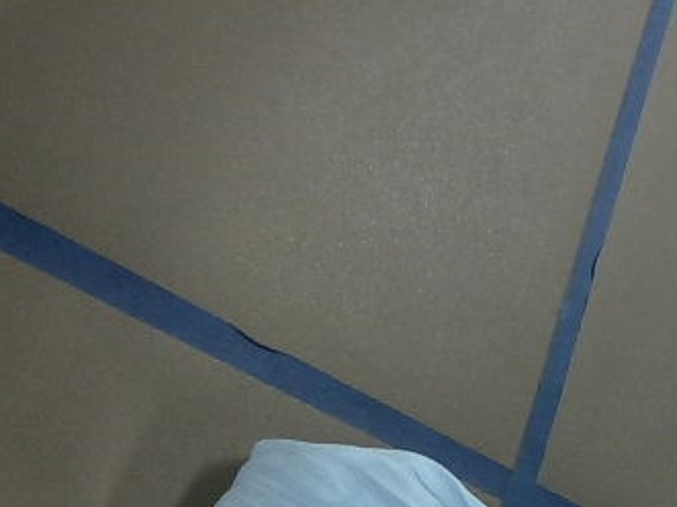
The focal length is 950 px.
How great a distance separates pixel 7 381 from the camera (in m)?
0.222

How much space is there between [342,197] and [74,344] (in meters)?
0.084

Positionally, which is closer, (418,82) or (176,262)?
(176,262)

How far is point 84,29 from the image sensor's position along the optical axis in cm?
24.8

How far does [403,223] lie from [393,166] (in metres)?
0.017

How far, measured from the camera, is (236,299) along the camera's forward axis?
0.251 m

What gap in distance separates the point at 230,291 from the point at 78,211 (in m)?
0.041

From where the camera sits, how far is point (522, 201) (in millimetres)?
303

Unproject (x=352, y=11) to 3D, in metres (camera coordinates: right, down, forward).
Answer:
(0.005, -0.070, 0.287)

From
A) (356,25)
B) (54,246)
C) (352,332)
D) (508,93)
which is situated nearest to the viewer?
(54,246)

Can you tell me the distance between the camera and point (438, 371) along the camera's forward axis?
27.6 cm

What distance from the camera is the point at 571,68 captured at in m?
0.325

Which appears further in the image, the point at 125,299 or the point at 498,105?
the point at 498,105

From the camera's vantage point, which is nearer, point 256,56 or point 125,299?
point 125,299

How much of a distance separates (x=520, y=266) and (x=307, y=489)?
10.8 cm

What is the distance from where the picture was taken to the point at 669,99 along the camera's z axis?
346mm

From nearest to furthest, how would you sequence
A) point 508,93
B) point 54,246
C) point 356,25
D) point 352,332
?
point 54,246 < point 352,332 < point 356,25 < point 508,93

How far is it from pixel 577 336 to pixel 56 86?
170 mm

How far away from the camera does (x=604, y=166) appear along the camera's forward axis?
1.061ft

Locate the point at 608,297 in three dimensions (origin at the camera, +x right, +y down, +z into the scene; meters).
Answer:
(0.091, 0.014, 0.313)

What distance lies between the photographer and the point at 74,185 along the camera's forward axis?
0.238 meters

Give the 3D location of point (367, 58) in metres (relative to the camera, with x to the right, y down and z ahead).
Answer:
(0.009, -0.057, 0.286)

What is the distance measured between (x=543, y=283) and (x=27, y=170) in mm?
155
